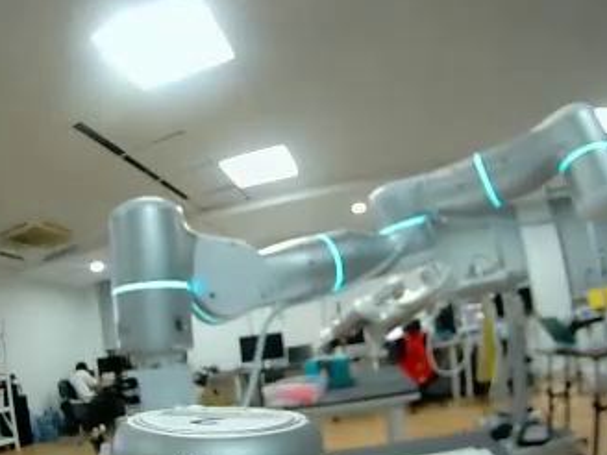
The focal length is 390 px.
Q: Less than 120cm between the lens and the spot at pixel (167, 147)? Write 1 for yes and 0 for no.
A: 0
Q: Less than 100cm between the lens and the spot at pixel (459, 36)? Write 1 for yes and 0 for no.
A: 0
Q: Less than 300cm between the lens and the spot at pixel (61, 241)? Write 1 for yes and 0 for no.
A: 0
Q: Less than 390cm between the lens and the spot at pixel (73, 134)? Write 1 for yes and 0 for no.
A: 1
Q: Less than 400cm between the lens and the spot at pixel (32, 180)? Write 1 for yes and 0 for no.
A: 1
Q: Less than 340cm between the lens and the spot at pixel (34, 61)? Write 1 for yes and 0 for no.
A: 1
